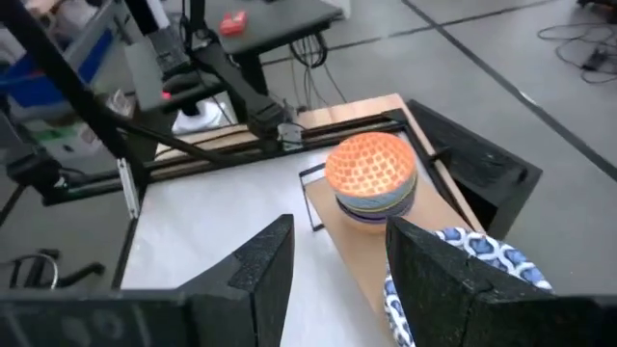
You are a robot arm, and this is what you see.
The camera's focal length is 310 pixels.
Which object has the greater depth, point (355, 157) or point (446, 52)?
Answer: Point (446, 52).
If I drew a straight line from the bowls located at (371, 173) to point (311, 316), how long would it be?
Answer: 31.5 centimeters.
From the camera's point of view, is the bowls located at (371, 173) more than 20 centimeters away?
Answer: Yes.
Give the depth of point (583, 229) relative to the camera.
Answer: 151.2 centimeters.
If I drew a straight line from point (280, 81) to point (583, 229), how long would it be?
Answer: 213.9 centimeters.
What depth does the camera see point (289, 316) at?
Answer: 57.4 centimeters.
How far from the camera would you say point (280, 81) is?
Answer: 252.0 centimeters.
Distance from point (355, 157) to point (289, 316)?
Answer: 33.3 centimeters.
